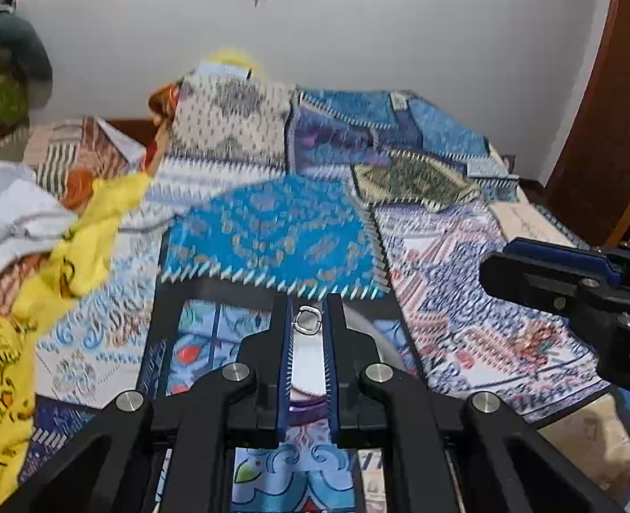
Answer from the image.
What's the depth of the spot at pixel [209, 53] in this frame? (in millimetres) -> 1227 millimetres
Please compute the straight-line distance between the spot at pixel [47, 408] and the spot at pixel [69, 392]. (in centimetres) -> 3.1 centimetres
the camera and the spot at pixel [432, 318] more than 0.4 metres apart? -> nope
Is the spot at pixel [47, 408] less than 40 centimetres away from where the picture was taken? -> yep
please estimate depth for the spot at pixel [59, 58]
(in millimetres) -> 1034 millimetres
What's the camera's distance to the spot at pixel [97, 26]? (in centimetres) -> 100.2 centimetres
